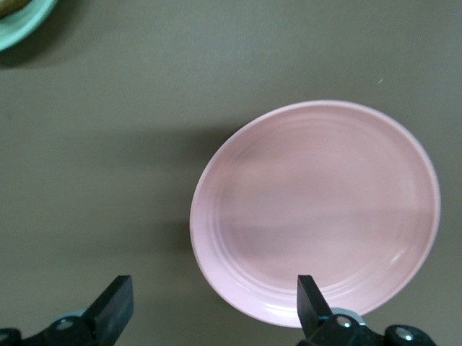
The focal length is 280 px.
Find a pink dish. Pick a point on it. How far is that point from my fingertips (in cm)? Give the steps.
Where the fingertips would meet: pixel (215, 281), depth ~ 16.4 cm
Pink dish: pixel (315, 213), depth ~ 24.5 cm
Ahead = object depth - fingertip depth = 24.5 - 16.4 = 8.1 cm
Right of the fingertips ~ 8.3 cm
Down from the fingertips ~ -3.0 cm
Distance = sqrt(ahead**2 + right**2 + down**2) = sqrt(8.1**2 + 8.3**2 + (-3.0)**2) = 12.0 cm
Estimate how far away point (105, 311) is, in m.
0.119
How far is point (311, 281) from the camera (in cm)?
13.9
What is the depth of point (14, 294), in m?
0.267
